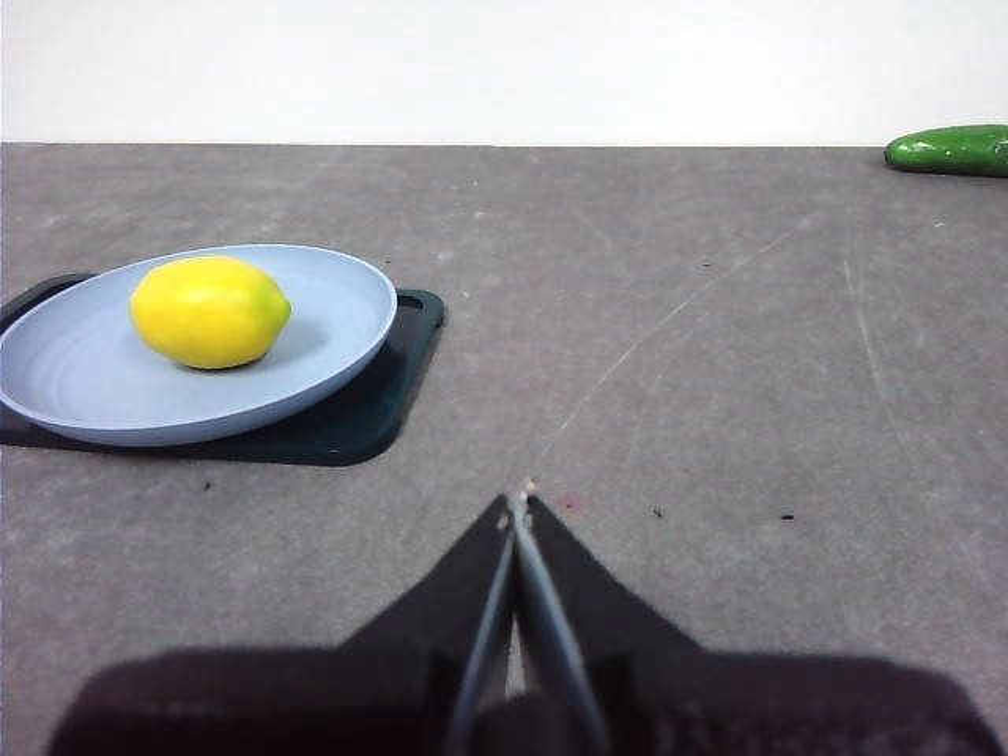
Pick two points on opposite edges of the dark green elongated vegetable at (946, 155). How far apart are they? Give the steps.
Real span ≈ 3.7 cm
Edge pixels: (946, 128), (946, 172)
Apparent span = 172 - 128 = 44 px
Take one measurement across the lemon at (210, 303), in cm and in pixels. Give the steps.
Real span ≈ 5.8 cm
Edge pixels: (181, 363), (233, 259)
Apparent span = √((233 - 181)² + (363 - 259)²) = 116 px
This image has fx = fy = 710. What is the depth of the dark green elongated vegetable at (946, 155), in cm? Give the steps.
Depth = focal length · real span / apparent span = 710 · 3.7 / 44 = 59.7 cm
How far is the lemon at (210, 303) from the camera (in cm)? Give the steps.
Depth = focal length · real span / apparent span = 710 · 5.8 / 116 = 35.5 cm
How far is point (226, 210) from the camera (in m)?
0.59
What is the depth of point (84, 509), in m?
0.30
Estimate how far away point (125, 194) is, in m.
0.63
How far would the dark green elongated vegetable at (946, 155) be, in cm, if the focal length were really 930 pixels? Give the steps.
Depth = focal length · real span / apparent span = 930 · 3.7 / 44 = 78.2 cm
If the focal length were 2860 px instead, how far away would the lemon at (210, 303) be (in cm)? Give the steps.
Depth = focal length · real span / apparent span = 2860 · 5.8 / 116 = 143.0 cm
